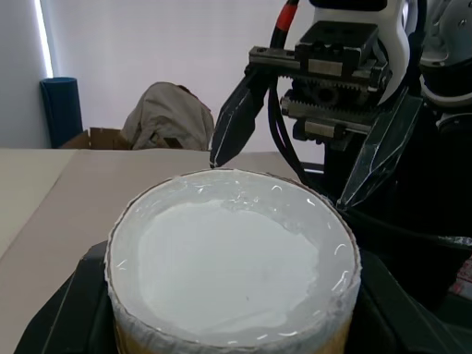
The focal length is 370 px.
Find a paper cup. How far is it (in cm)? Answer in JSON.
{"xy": [235, 268], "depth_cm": 7.1}
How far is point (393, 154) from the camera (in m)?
0.15
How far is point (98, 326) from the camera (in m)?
0.06
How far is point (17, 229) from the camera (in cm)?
46.8
